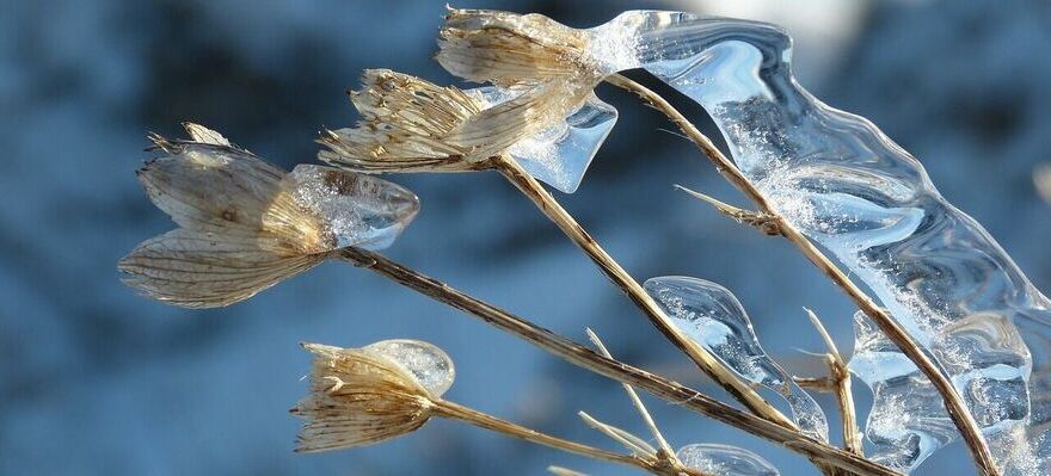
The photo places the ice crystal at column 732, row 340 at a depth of 12 centimeters.
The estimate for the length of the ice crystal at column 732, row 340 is 2 centimeters.
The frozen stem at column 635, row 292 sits 12 centimeters from the camera.
